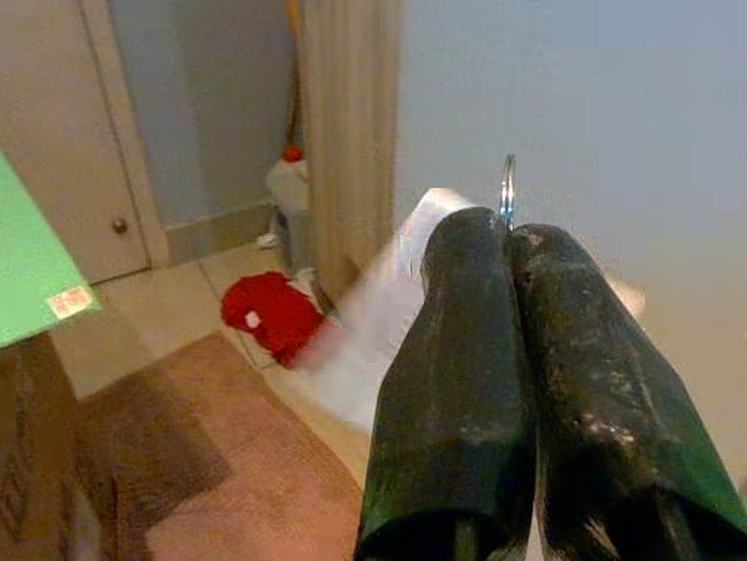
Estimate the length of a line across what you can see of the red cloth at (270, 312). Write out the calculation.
Physical span ≈ 11.4 cm
Opposite edges: (253, 336), (290, 287)
Span in pixels = √((290 - 253)² + (336 - 287)²) = 61 px
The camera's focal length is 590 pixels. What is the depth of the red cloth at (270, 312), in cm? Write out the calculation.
Distance = focal length × physical span / span in pixels = 590 × 11.4 / 61 = 110.3 cm
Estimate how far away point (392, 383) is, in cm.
6.3
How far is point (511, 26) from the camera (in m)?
0.312
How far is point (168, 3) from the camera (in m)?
1.028
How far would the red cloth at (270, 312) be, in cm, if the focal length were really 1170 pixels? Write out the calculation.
Distance = focal length × physical span / span in pixels = 1170 × 11.4 / 61 = 218.7 cm
